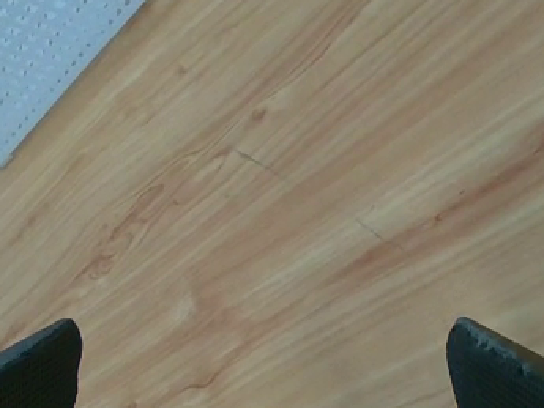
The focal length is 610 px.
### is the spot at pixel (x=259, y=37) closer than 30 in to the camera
yes

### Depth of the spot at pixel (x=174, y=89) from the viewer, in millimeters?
Looks like 399 mm.

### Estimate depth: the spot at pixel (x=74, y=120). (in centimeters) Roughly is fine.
The camera is 47 cm from the spot at pixel (x=74, y=120).

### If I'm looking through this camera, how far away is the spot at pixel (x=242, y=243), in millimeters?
I'd estimate 325 mm.

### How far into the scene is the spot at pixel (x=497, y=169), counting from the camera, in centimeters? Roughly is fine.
The depth is 25 cm.

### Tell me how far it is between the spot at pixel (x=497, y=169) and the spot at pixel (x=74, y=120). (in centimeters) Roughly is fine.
About 33 cm.

